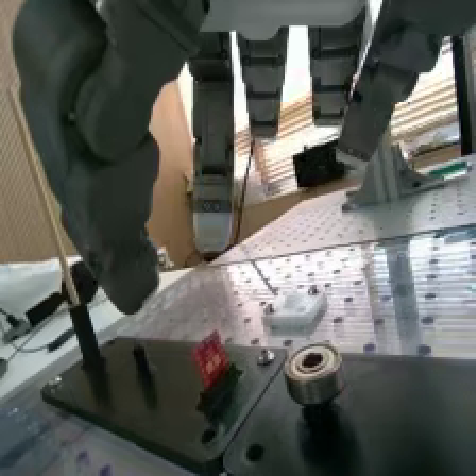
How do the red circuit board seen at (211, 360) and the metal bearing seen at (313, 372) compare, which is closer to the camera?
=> the metal bearing
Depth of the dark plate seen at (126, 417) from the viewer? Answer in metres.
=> 0.159 metres
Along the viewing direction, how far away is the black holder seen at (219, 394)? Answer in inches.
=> 5.8 inches
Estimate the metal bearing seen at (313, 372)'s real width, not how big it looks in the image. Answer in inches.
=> 0.8 inches
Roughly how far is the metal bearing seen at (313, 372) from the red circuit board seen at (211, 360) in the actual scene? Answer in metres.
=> 0.060 metres
